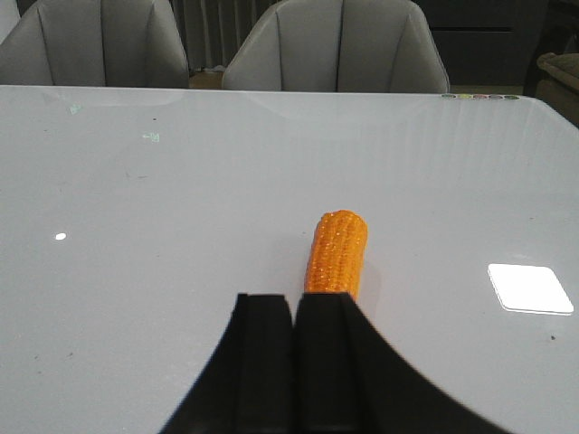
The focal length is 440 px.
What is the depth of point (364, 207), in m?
0.486
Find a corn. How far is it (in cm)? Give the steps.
Pixel: (336, 257)
Edge pixels: (311, 248), (363, 257)
Size in the image = sqrt((363 - 311)^2 + (257 - 248)^2) = 53 px
Real size: about 4.2 cm
Depth = focal length * real size / size in the image = 440 * 4.2 / 53 = 34.9 cm
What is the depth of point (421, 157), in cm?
59.9
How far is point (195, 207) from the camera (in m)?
0.490
